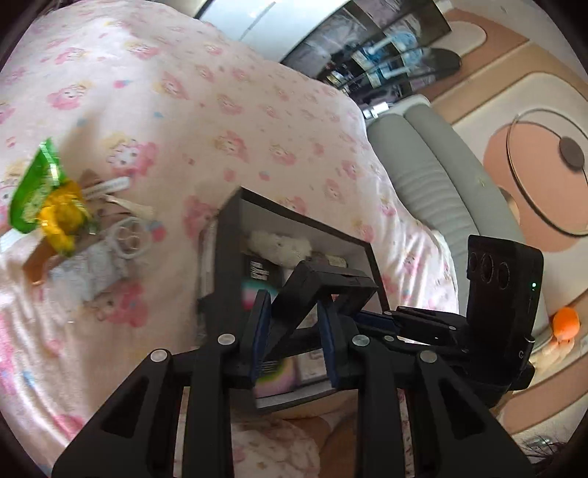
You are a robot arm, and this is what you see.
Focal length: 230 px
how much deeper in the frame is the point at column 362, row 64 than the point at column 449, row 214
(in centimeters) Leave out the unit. 63.5
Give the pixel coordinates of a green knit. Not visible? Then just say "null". null
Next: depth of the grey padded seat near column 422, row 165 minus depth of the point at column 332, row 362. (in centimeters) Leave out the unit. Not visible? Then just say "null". 88.7
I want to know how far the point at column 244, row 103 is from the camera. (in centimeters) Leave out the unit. 52.3
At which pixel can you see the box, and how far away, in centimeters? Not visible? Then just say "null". column 228, row 249, 22.7 cm
